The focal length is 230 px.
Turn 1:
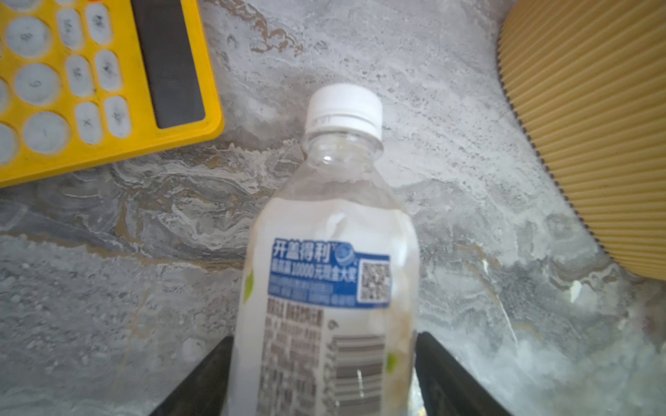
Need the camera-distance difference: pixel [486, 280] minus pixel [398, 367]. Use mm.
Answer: Roughly 65 mm.
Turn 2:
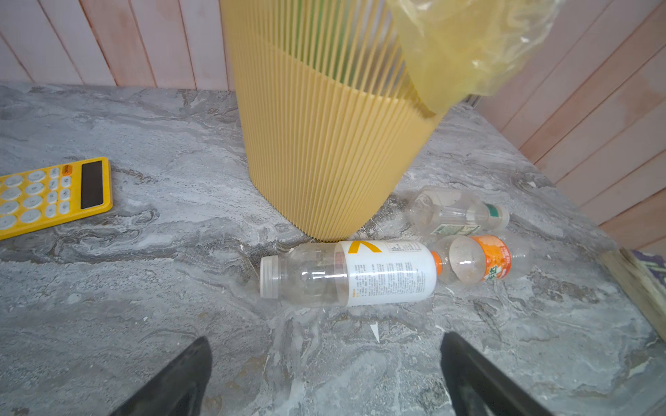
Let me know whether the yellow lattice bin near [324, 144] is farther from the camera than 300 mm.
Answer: No.
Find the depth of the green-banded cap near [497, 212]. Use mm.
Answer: Roughly 353 mm.
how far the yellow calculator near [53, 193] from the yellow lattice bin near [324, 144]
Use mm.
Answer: Roughly 316 mm.
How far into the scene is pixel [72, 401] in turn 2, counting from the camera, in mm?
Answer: Roughly 184 mm.
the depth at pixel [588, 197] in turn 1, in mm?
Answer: Roughly 132 mm.
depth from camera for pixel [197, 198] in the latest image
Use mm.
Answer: Roughly 314 mm.
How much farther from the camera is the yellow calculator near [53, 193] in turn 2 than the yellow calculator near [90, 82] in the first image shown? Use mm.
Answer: 165 mm.
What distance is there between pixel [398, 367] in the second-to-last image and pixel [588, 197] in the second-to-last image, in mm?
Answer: Roughly 151 mm.
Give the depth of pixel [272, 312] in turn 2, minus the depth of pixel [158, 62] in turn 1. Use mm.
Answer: 149 mm.
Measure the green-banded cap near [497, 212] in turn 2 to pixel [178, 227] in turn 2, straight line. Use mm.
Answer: Roughly 445 mm.
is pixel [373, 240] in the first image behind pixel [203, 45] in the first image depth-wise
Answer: No.
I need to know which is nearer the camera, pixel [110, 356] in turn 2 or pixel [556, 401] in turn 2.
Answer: Pixel [110, 356] in turn 2.
